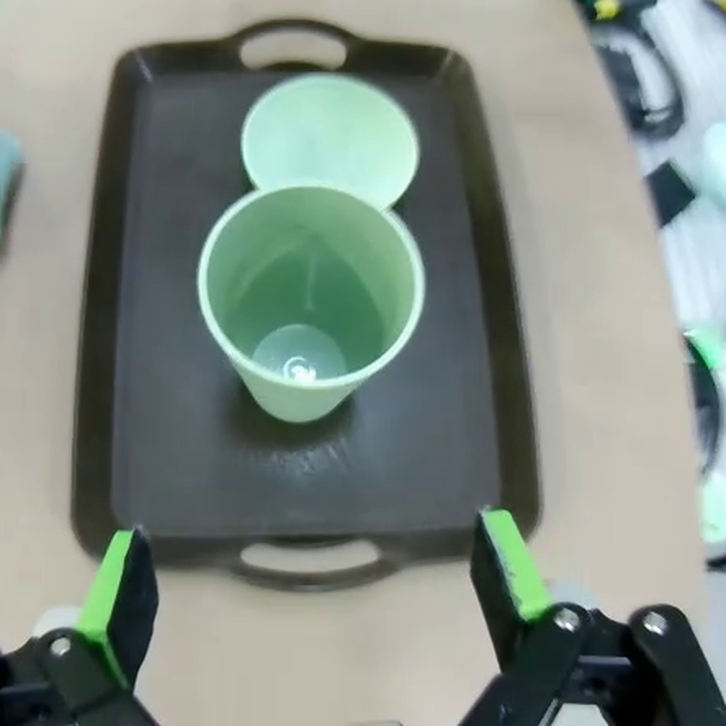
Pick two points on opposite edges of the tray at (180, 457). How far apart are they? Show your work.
Real size ≈ 28.6 cm
Opposite edges: (84, 304), (515, 304)
Apparent size = 515 - 84 = 431 px
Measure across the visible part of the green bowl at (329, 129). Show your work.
Real size ≈ 11.6 cm
Opposite edges: (243, 122), (418, 151)
Apparent size = √((418 - 243)² + (151 - 122)²) = 177 px
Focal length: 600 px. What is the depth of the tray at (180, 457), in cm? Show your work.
Depth = focal length · real size / apparent size = 600 · 28.6 / 431 = 39.8 cm
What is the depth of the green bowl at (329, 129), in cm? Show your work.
Depth = focal length · real size / apparent size = 600 · 11.6 / 177 = 39.3 cm
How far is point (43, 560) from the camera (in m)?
0.348
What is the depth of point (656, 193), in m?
0.584
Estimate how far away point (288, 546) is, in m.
0.350
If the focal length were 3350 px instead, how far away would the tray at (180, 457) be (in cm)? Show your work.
Depth = focal length · real size / apparent size = 3350 · 28.6 / 431 = 222.3 cm
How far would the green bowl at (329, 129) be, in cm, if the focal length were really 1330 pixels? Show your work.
Depth = focal length · real size / apparent size = 1330 · 11.6 / 177 = 87.2 cm
